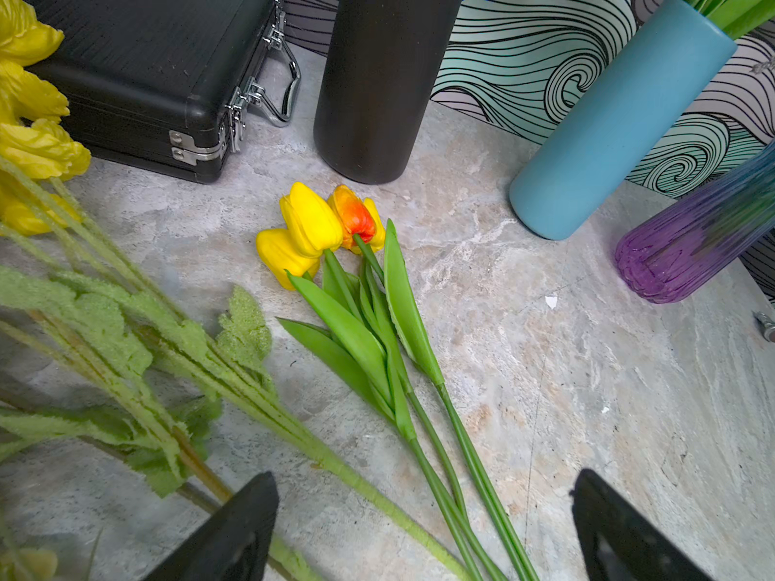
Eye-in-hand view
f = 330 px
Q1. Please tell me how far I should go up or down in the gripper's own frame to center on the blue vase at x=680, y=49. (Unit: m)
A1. 0.137 up

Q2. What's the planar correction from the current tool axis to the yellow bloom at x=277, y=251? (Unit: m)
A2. 0.103 to the left; 0.012 up

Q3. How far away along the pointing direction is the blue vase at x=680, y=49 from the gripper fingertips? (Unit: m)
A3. 0.259

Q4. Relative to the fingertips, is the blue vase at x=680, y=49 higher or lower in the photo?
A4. higher

